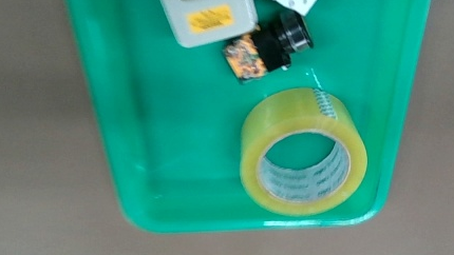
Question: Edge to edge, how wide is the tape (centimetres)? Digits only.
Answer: 10.7

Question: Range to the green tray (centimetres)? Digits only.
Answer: 37.3

